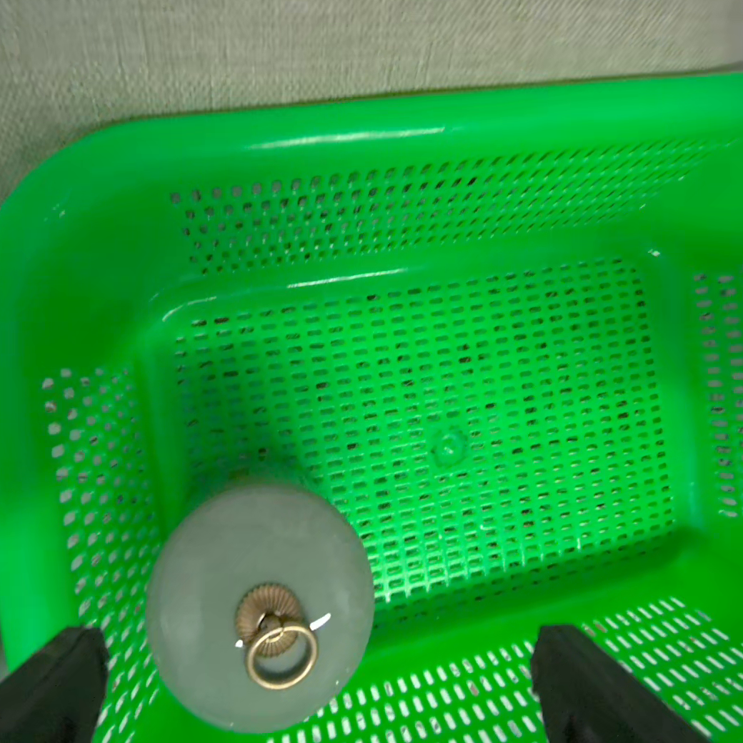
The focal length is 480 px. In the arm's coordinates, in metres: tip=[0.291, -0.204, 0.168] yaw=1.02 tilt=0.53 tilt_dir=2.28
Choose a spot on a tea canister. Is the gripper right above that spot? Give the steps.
Tea canister: pixel (258, 601)
Where the gripper would land: (297, 544)
Error right in the image ≈ -0.013 m
Error up in the image ≈ -0.015 m
Image right, in the arm's axes = (cos(yaw), sin(yaw)) = (cos(1.02), sin(1.02)) = (0.523, 0.852)
Image up, in the arm's axes = (-sin(yaw), cos(yaw)) = (-0.852, 0.523)
Move = error right × image right + error up × image up = -0.013 × (0.523, 0.852) + (-0.015) × (-0.852, 0.523) = (0.006, -0.019) m
New position = tip + move = (0.291, -0.204) + (0.006, -0.019) = (0.297, -0.223) m
Length of the move = √(0.006² + (-0.019)²) = 0.01992 m
Lined up (within 0.02 m)? 0.01992 < 0.02, so yes
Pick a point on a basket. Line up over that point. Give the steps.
Basket: pixel (496, 115)
Where the gripper would land: (297, 544)
Error right in the image ≈ 0.071 m
Error up in the image ≈ 0.144 m
Image right, in the arm's axes = (cos(yaw), sin(yaw)) = (cos(1.02), sin(1.02)) = (0.523, 0.852)
Image up, in the arm's axes = (-sin(yaw), cos(yaw)) = (-0.852, 0.523)
Move = error right × image right + error up × image up = 0.071 × (0.523, 0.852) + 0.144 × (-0.852, 0.523) = (-0.086, 0.136) m
New position = tip + move = (0.291, -0.204) + (-0.086, 0.136) = (0.205, -0.068) m
Length of the move = √((-0.086)² + 0.136²) = 0.161 m
Lined up before the move (within 0.02 m)? 0.161 ≥ 0.02, so no
